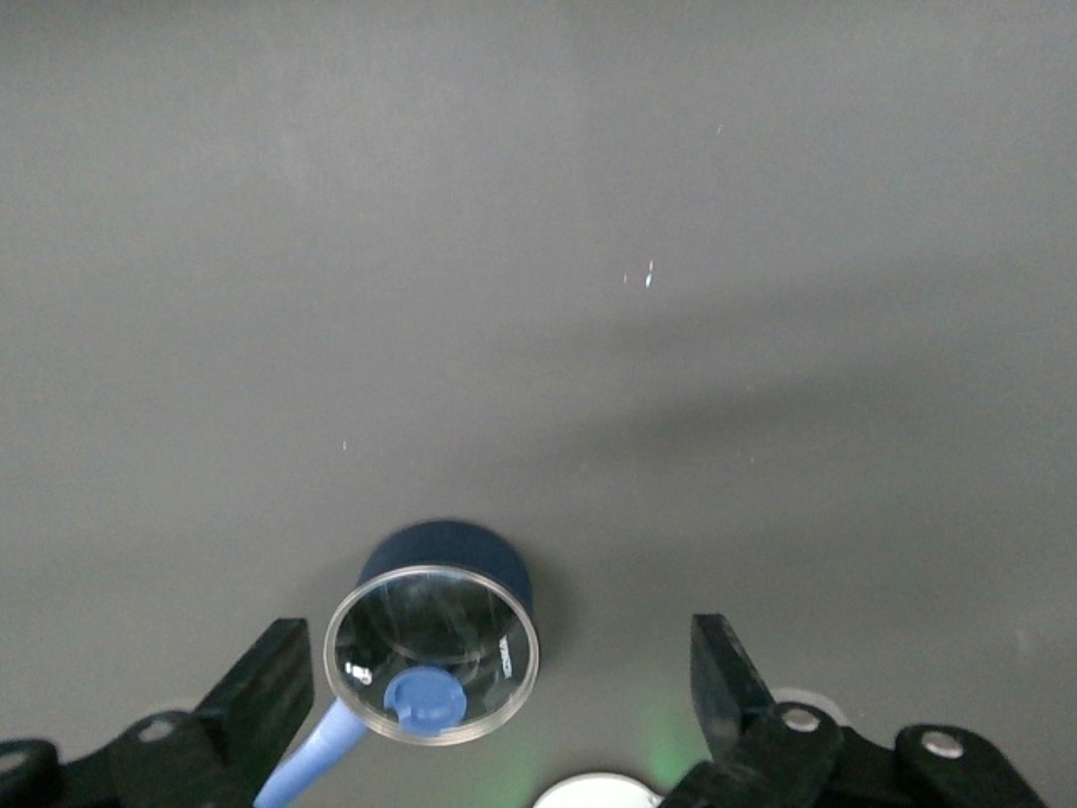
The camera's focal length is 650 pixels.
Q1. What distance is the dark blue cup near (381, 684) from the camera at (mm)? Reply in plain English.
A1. Approximately 528 millimeters.

